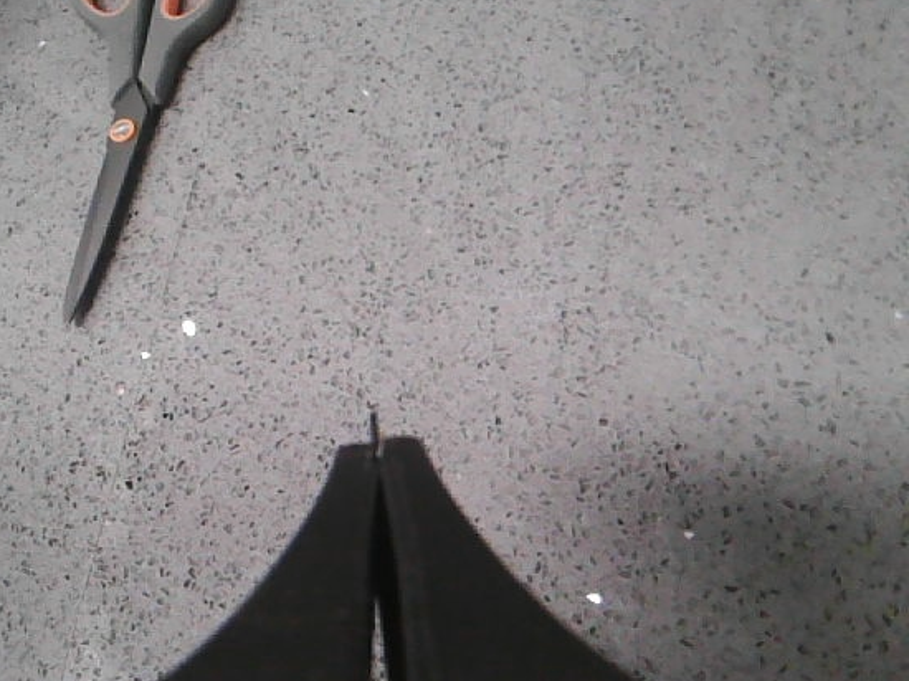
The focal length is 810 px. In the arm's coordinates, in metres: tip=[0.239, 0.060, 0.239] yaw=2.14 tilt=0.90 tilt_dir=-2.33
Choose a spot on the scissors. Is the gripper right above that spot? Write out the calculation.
Scissors: at (151, 33)
Where the gripper would land: (522, 605)
Offset right in the image: about -0.127 m
Offset up in the image: about 0.228 m
Image right, in the arm's axes = (cos(yaw), sin(yaw)) = (cos(2.14), sin(2.14)) = (-0.539, 0.842)
Image up, in the arm's axes = (-sin(yaw), cos(yaw)) = (-0.842, -0.539)
Move = offset right * image right + offset up * image up = -0.127 * (-0.539, 0.842) + 0.228 * (-0.842, -0.539) = (-0.124, -0.230) m
Target = tip + move = (0.239, 0.060) + (-0.124, -0.230) = (0.115, -0.170) m
Length of the move = sqrt((-0.124)^2 + (-0.230)^2) = 0.261 m
Lined up (within 0.02 m)? 0.261 >= 0.02, so no
